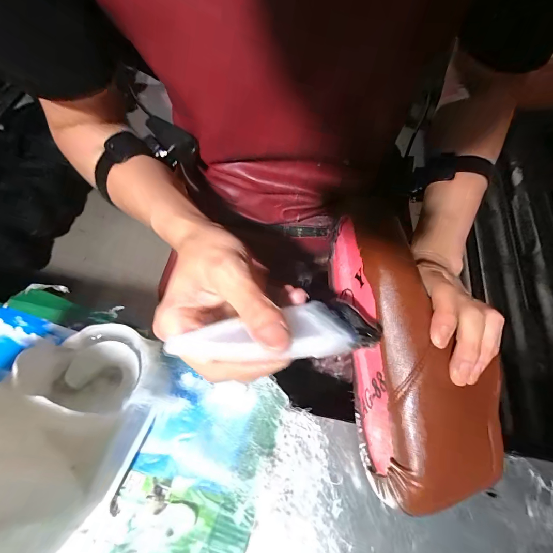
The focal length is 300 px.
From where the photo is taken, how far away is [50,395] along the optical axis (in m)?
0.257

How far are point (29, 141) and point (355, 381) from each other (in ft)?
5.042

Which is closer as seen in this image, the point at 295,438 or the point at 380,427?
the point at 380,427

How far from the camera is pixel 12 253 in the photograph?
1.163 metres

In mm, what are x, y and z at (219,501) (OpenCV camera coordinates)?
(-48, 190, 254)

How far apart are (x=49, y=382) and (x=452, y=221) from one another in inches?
17.48

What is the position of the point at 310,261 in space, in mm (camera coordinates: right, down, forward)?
(53, -23, 471)

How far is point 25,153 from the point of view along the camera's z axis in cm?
119.1

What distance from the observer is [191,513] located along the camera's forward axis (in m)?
0.249

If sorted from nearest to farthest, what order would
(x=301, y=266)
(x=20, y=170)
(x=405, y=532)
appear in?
(x=405, y=532)
(x=301, y=266)
(x=20, y=170)

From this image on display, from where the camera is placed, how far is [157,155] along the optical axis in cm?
33.4

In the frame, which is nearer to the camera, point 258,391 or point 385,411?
point 385,411

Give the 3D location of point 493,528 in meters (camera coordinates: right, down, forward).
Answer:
(0.185, 0.215, 0.256)

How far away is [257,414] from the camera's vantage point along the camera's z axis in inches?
11.18

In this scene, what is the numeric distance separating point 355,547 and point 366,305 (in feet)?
0.661

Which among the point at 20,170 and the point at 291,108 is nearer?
the point at 291,108

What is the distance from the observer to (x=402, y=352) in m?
0.225

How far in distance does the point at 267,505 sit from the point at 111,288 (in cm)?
105.5

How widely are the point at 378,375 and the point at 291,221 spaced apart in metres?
0.225

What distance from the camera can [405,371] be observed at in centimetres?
22.2

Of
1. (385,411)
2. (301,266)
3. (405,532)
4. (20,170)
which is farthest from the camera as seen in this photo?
(20,170)

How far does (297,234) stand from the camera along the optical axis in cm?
41.1

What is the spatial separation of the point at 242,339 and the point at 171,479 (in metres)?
0.169
